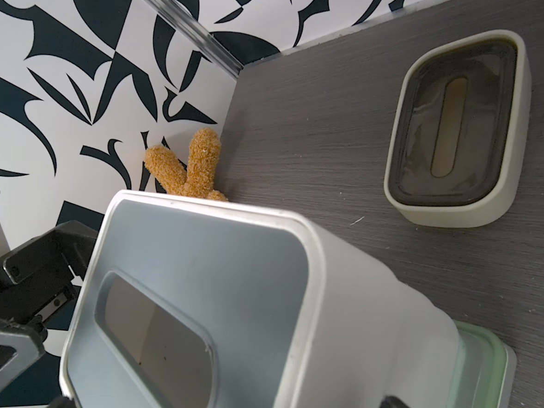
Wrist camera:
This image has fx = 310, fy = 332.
(1) First claim: the brown plush bunny is not nearer the camera than the dark lid. Second claim: the dark lid is not nearer the camera than the brown plush bunny. Which is accurate, the first claim or the second claim?
Solution: The first claim
(2) In normalised coordinates running from -1 at the right edge to +1 at the left edge, is the brown plush bunny's horizontal coordinate positive or negative?
Solution: Positive
(3) Suppose a person claims the dark lid is farther from the lens than the brown plush bunny. Is that person wrong or right?
Solution: Wrong
(4) If a pointer landed on the dark lid when it was meant for the brown plush bunny, which direction would correct it, left or right?
Solution: Left
(5) If this photo were printed on thin paper and viewed from the back against a light, which side would the dark lid be on, right or left?
Solution: Left
